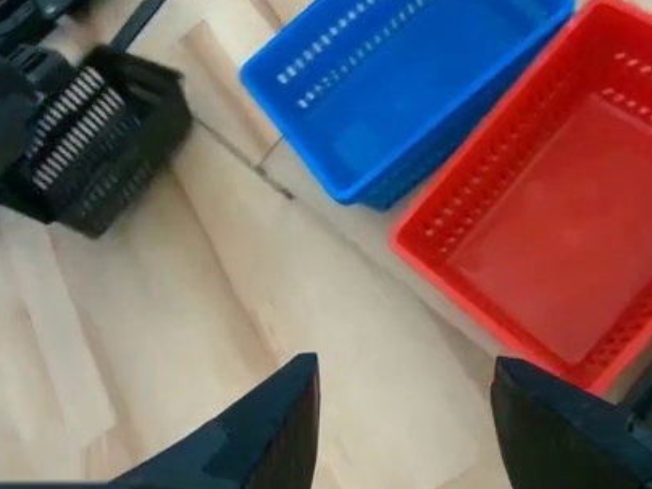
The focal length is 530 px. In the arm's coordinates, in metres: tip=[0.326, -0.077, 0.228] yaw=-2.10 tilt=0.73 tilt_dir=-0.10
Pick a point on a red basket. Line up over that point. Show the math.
Red basket: pixel (633, 157)
Going straight down, the gripper lands at: (514, 417)
Gap right in the image ≈ 0.078 m
Gap up in the image ≈ 0.134 m
Image right, in the arm's axes = (cos(yaw), sin(yaw)) = (cos(-2.10), sin(-2.10)) = (-0.505, -0.863)
Image up, in the arm's axes = (-sin(yaw), cos(yaw)) = (0.863, -0.505)
Move = gap right × image right + gap up × image up = 0.078 × (-0.505, -0.863) + 0.134 × (0.863, -0.505) = (0.076, -0.135) m
Target = tip + move = (0.326, -0.077) + (0.076, -0.135) = (0.402, -0.212) m
Distance to move = √(0.076² + (-0.135)²) = 0.155 m
Lined up before moving (within 0.02 m)? 0.155 ≥ 0.02, so no
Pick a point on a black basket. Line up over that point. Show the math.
Black basket: pixel (113, 123)
Going straight down, the gripper lands at: (514, 417)
Gap right in the image ≈ -0.276 m
Gap up in the image ≈ 0.221 m
Image right, in the arm's axes = (cos(yaw), sin(yaw)) = (cos(-2.10), sin(-2.10)) = (-0.505, -0.863)
Image up, in the arm's axes = (-sin(yaw), cos(yaw)) = (0.863, -0.505)
Move = gap right × image right + gap up × image up = -0.276 × (-0.505, -0.863) + 0.221 × (0.863, -0.505) = (0.330, 0.127) m
Target = tip + move = (0.326, -0.077) + (0.330, 0.127) = (0.656, 0.050) m
Distance to move = √(0.330² + 0.127²) = 0.354 m
Lined up before moving (within 0.02 m)? 0.354 ≥ 0.02, so no
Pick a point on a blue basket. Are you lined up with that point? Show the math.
Blue basket: pixel (378, 78)
Going straight down, the gripper lands at: (514, 417)
Gap right in the image ≈ -0.066 m
Gap up in the image ≈ 0.220 m
Image right, in the arm's axes = (cos(yaw), sin(yaw)) = (cos(-2.10), sin(-2.10)) = (-0.505, -0.863)
Image up, in the arm's axes = (-sin(yaw), cos(yaw)) = (0.863, -0.505)
Move = gap right × image right + gap up × image up = -0.066 × (-0.505, -0.863) + 0.220 × (0.863, -0.505) = (0.223, -0.054) m
Target = tip + move = (0.326, -0.077) + (0.223, -0.054) = (0.549, -0.131) m
Distance to move = √(0.223² + (-0.054)²) = 0.229 m
Lined up (within 0.02 m)? 0.229 ≥ 0.02, so no
